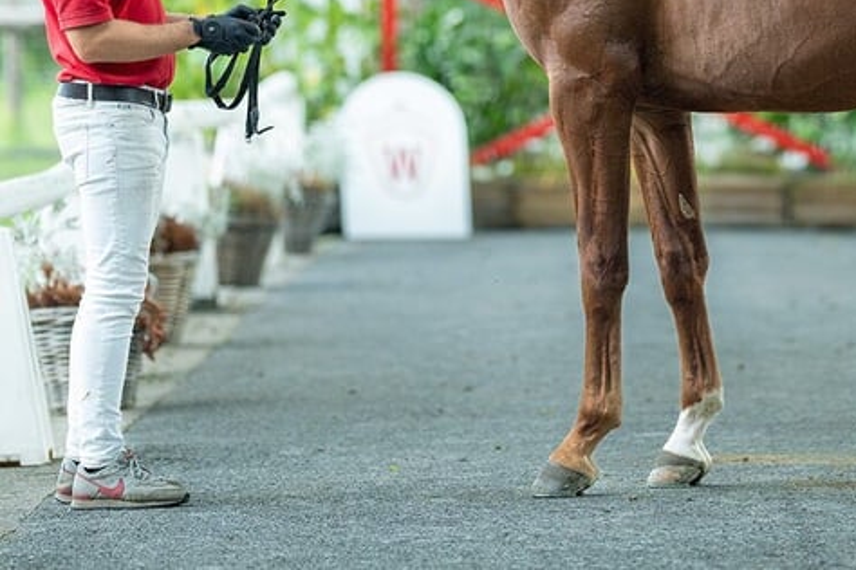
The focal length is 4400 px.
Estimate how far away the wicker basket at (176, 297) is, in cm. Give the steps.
Opposite edges: (174, 252), (173, 344)
Actual span ≈ 37.9 cm
Span in pixels = √((174 - 173)² + (344 - 252)²) = 92 px
Distance = focal length × actual span / span in pixels = 4400 × 37.9 / 92 = 1812.6 cm
